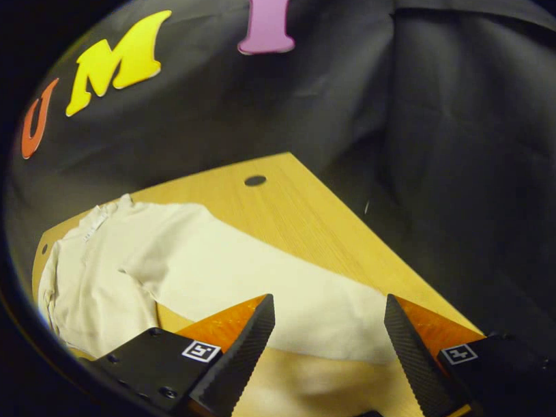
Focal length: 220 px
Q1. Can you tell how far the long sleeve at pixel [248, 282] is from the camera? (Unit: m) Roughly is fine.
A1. 0.28

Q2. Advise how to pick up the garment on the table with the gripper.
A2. Pinch a fold of fabric and lift gently.

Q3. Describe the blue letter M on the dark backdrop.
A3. The letter M on the backdrop is yellow, not blue.

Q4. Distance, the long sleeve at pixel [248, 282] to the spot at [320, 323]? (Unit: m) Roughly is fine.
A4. 0.11

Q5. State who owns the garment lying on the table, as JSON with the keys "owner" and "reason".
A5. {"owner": null, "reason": "The photo doesn't show who owns the garment."}

